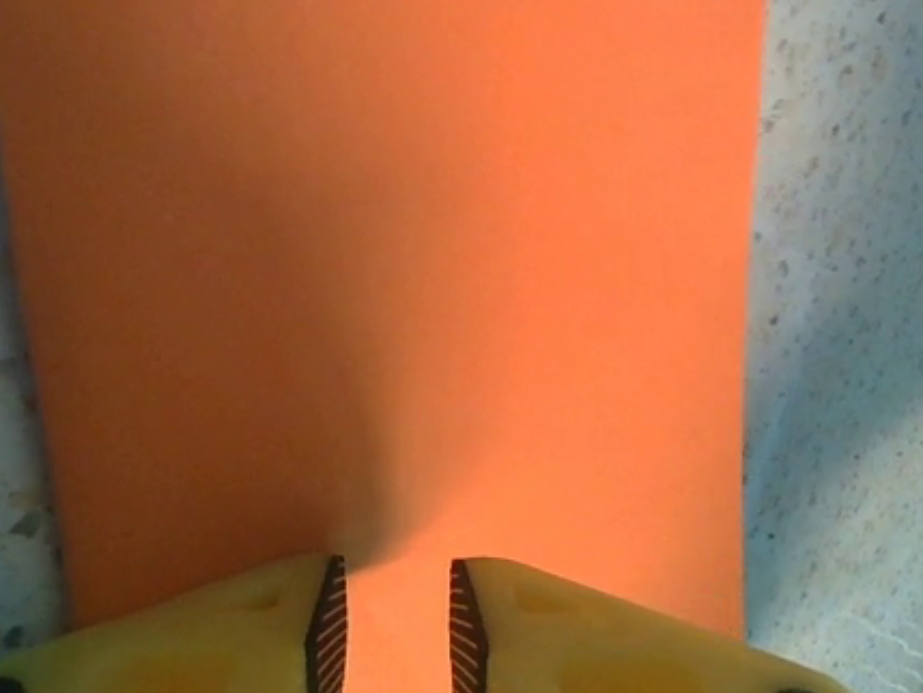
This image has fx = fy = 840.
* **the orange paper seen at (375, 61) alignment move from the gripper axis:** Left: 3 millimeters; up: 55 millimeters.
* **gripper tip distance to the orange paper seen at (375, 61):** 57 millimeters.
